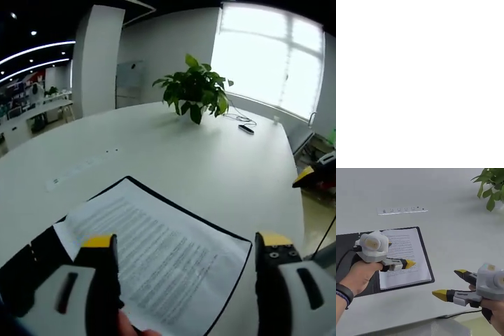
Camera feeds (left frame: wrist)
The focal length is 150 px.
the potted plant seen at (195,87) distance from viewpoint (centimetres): 63
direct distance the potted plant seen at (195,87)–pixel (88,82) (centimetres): 230
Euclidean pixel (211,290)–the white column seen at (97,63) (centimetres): 294
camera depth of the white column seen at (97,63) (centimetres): 187
